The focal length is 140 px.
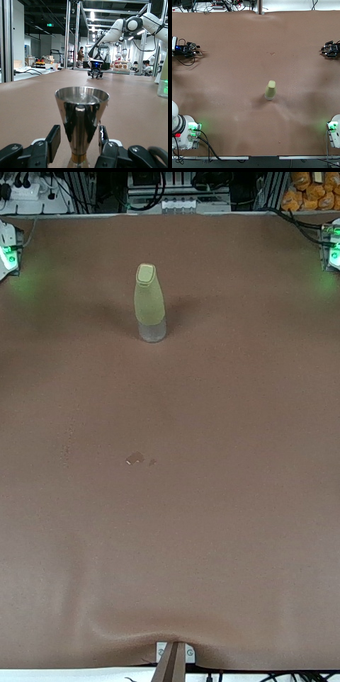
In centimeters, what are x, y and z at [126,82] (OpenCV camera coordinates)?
(33.0, -1.2, 105.0)

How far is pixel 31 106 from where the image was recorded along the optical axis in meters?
0.41

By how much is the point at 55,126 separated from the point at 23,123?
18.3cm

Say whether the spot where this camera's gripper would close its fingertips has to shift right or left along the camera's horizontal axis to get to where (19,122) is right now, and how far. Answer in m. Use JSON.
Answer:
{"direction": "left", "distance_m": 0.140}

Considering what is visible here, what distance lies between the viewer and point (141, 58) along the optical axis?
2.29m

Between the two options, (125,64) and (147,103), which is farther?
(125,64)

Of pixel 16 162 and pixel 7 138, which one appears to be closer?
pixel 16 162

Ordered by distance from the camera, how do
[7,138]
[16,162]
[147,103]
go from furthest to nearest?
[147,103] > [7,138] > [16,162]

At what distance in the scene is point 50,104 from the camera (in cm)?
44.1

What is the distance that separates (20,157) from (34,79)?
81.8 cm

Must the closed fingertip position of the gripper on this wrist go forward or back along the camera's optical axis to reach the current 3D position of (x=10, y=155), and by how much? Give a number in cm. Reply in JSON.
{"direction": "back", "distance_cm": 6.4}

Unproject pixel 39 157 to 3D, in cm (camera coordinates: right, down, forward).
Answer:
(-3.0, 5.0, 9.1)

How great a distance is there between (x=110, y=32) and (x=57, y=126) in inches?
39.82

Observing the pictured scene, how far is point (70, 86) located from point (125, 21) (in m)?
0.63

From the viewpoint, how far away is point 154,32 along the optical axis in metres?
0.97

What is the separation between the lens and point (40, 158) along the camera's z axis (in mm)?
90

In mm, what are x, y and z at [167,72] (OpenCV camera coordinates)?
(391, -55, 620)

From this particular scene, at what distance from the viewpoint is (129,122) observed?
0.34 metres

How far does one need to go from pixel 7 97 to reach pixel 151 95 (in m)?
0.64

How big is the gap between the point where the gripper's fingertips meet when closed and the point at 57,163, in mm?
67

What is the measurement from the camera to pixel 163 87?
2.094ft

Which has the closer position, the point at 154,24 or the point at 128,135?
the point at 128,135

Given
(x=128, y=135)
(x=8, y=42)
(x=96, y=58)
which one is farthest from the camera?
(x=96, y=58)

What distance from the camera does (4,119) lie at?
312 mm

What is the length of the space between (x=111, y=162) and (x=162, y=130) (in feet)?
0.92

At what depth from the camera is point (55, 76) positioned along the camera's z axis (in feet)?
3.63

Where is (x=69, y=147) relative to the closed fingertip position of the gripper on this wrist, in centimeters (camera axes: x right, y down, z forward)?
(-1.9, 4.4, 6.7)
